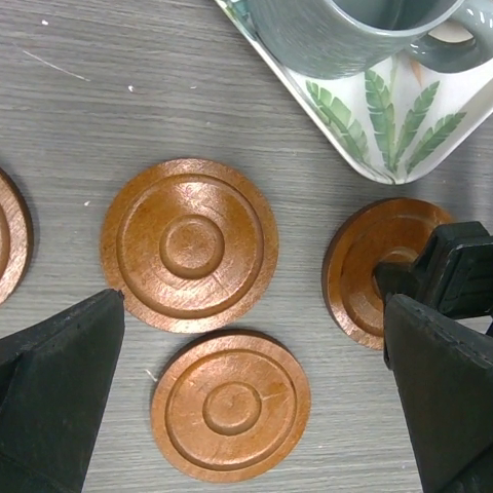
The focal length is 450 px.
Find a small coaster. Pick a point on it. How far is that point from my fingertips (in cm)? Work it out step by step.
Where the fingertips would meet: pixel (253, 302), depth ≈ 14.9 cm
Small coaster: pixel (232, 390), depth ≈ 30.1 cm
Ahead = object depth - fingertip depth = 30.1 - 14.9 = 15.2 cm
Right of the fingertips ≈ -1.7 cm
Down from the fingertips ≈ 7.8 cm
Straight-line distance = √(ahead² + right² + down²) = √(15.2² + (-1.7)² + 7.8²) = 17.2 cm
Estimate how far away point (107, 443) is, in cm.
29.5
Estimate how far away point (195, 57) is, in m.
0.264
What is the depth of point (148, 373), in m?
0.293
